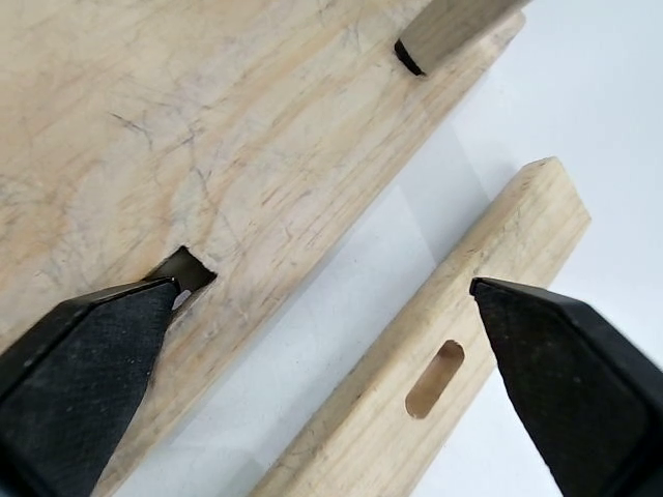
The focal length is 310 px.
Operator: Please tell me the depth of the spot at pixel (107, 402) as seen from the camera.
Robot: 0.068 metres.
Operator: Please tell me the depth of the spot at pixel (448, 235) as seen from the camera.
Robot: 0.143 metres.
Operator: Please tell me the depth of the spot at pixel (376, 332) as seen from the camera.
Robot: 0.128 metres.
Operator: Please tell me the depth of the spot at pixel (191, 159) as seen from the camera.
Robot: 0.095 metres.
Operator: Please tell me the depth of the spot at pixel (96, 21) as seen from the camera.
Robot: 0.093 metres.
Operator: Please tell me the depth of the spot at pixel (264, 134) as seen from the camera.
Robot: 0.102 metres.
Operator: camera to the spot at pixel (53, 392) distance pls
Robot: 0.056 metres.
